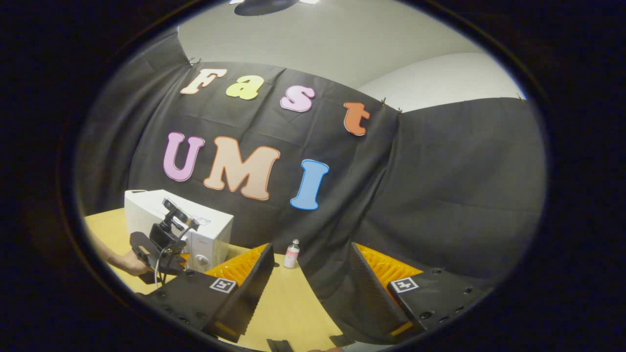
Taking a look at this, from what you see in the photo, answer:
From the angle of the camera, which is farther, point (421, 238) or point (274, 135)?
point (274, 135)

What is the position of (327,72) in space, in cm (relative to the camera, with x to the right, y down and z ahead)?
(19.2, -167.3, 167.5)

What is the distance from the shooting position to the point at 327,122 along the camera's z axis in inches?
34.16

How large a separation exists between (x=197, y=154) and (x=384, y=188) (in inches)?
43.02

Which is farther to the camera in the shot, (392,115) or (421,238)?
(392,115)

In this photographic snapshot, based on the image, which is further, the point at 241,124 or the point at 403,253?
the point at 241,124

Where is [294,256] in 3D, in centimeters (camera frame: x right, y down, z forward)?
(-9.7, 44.0, 68.8)

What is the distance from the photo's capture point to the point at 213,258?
14.57 inches

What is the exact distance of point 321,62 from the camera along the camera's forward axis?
1478 mm

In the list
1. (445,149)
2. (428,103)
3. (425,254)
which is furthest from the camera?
(428,103)

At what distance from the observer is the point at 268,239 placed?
807mm

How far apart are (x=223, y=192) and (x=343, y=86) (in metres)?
1.098

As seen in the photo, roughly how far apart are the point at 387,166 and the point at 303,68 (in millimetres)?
1840

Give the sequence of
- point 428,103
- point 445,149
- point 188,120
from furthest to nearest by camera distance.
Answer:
point 428,103 → point 188,120 → point 445,149

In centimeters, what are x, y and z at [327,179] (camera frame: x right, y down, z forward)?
(7.8, 0.0, 87.7)

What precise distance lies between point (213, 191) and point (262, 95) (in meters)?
0.693

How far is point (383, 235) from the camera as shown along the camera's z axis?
2.362 feet

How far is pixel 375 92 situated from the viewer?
1517mm

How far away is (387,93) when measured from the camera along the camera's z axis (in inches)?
52.46

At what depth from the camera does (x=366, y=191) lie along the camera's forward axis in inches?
36.16

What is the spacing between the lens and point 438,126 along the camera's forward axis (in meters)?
0.606

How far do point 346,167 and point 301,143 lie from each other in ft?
0.988

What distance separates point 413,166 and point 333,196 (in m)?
0.488
